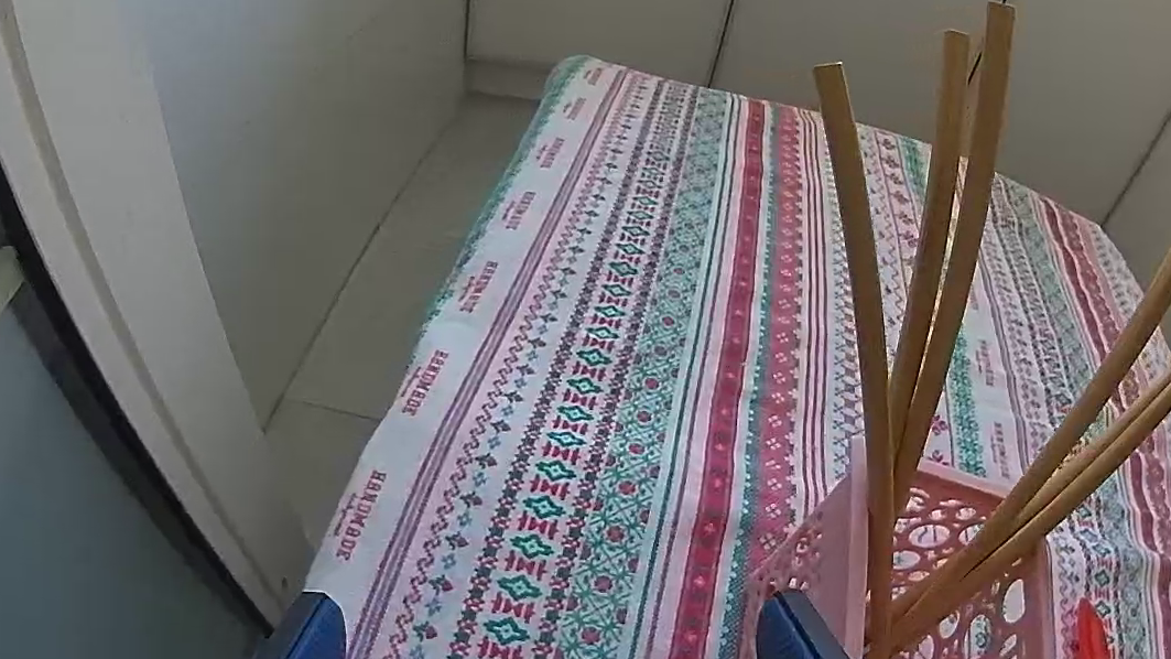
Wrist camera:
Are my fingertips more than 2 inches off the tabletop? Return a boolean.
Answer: true
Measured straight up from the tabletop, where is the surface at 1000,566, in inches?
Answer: 3.6 inches
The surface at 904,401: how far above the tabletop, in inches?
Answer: 4.8 inches
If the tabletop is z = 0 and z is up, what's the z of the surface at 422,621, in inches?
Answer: 0.0 inches
